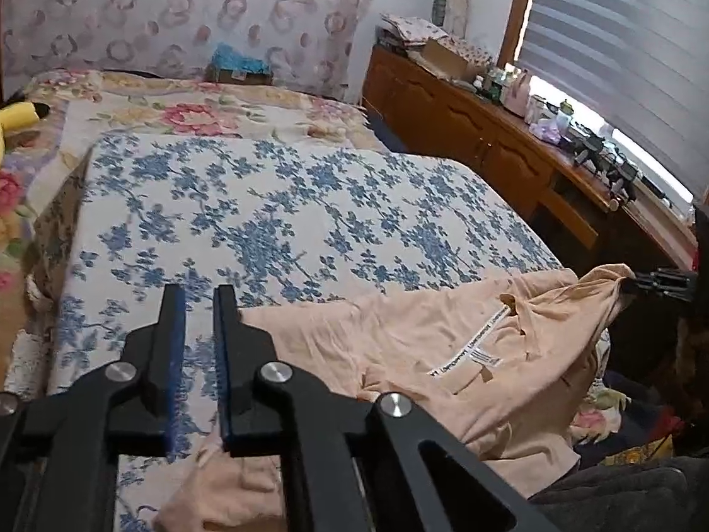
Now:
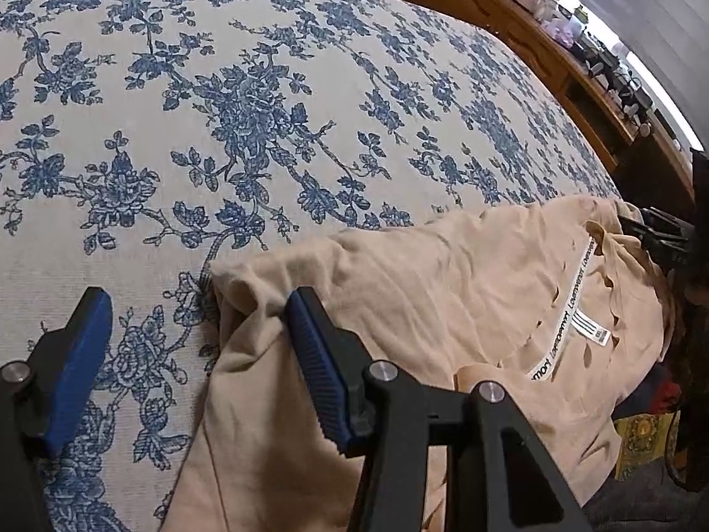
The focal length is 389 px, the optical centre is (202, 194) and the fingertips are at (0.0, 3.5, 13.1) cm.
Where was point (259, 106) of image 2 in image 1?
[263, 244]
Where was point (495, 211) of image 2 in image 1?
[406, 294]
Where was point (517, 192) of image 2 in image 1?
[436, 282]
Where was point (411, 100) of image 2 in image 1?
[362, 233]
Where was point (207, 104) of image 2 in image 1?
[235, 245]
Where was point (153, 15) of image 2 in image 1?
[201, 186]
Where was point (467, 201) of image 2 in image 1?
[390, 290]
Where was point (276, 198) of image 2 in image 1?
[269, 291]
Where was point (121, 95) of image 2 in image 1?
[188, 238]
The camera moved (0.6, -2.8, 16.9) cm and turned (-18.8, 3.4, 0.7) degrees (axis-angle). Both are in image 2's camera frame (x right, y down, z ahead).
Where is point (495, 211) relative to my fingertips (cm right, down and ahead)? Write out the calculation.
In image 1: (406, 294)
Lens distortion: too large to triangulate
Depth by eye ≈ 17.5 cm
Right of the camera ≈ 16.7 cm
Down from the camera ≈ 1.0 cm
Offset = (right, down, depth) - fingertips = (16.7, 1.0, 17.5) - (0.0, 3.5, 13.1) = (16.7, -2.5, 4.4) cm
Between the fingers? no
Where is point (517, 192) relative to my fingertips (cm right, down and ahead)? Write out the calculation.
In image 1: (436, 282)
Lens distortion: too large to triangulate
Depth by eye ≈ 20.7 cm
Right of the camera ≈ 22.2 cm
Down from the camera ≈ -0.2 cm
Offset = (right, down, depth) - fingertips = (22.2, -0.2, 20.7) - (0.0, 3.5, 13.1) = (22.2, -3.7, 7.6) cm
Between the fingers? no
